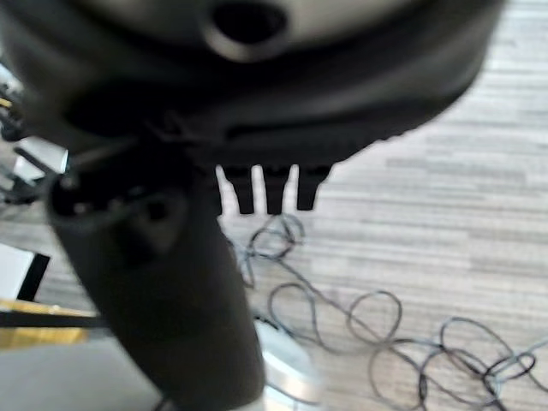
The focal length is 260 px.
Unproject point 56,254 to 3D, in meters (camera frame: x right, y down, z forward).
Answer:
(-0.550, 0.108, 0.650)

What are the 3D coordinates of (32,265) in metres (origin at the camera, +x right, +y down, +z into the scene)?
(-0.574, 0.126, 0.609)

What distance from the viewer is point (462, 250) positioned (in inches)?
20.76

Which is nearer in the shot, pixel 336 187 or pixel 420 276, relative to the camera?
pixel 420 276

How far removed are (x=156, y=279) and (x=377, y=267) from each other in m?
0.541

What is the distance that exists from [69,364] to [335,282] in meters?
0.473

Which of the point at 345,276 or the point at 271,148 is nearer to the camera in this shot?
the point at 271,148

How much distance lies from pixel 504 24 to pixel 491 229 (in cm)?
63.9

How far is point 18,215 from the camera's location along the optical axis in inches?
28.11

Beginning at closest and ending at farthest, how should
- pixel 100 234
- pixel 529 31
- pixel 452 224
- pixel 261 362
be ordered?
1. pixel 100 234
2. pixel 261 362
3. pixel 452 224
4. pixel 529 31

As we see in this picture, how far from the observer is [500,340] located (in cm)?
46.1

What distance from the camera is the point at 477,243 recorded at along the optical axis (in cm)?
52.8

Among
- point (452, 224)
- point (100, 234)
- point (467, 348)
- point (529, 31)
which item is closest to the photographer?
point (100, 234)

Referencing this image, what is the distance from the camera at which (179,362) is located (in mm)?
89

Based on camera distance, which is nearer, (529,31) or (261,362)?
(261,362)

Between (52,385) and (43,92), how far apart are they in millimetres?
151

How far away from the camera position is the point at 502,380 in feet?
1.436

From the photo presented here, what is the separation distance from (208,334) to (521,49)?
103.3 centimetres

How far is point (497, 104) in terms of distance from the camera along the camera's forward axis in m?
0.635

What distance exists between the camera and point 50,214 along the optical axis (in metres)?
0.063

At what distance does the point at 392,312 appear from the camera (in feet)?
1.660

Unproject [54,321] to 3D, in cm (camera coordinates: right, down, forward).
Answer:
(-35.7, 17.8, 41.6)

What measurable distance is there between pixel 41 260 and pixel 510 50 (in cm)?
133.4
